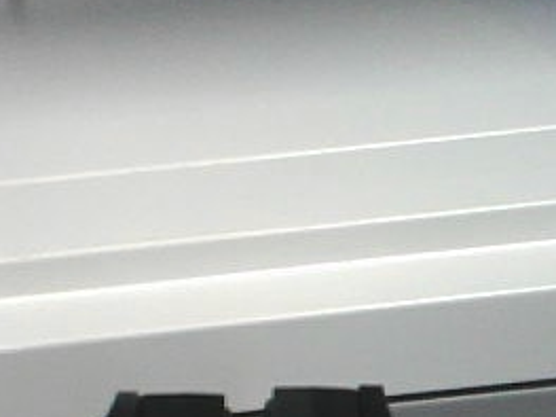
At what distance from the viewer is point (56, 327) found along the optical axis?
23.7cm

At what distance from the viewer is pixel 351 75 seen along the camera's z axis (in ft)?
1.256

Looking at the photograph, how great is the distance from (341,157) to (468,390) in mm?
83

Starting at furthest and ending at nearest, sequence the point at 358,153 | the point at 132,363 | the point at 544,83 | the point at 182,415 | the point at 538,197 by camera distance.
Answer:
the point at 544,83
the point at 358,153
the point at 538,197
the point at 132,363
the point at 182,415

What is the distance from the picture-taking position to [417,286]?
0.787ft

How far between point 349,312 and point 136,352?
49 millimetres

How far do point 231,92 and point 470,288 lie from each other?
16.4 centimetres

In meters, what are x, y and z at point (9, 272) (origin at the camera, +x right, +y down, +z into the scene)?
(-0.065, 0.015, 0.251)

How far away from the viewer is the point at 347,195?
27.5 centimetres

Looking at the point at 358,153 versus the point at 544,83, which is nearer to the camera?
the point at 358,153

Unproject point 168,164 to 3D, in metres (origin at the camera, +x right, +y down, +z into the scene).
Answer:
(-0.033, -0.013, 0.311)

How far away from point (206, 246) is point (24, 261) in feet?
0.145

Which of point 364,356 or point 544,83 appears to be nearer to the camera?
point 364,356

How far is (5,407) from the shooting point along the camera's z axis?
9.23 inches

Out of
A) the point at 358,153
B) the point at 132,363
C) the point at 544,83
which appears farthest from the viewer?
the point at 544,83

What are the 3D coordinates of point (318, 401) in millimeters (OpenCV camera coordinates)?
(4, 20, 107)

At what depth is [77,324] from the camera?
0.780ft

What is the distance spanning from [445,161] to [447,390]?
0.073m

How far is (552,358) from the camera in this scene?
9.47 inches

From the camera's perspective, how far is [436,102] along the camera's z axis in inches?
13.45

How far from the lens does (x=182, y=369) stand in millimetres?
235

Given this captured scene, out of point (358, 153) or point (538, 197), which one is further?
point (358, 153)

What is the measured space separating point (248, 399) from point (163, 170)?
9.0 centimetres
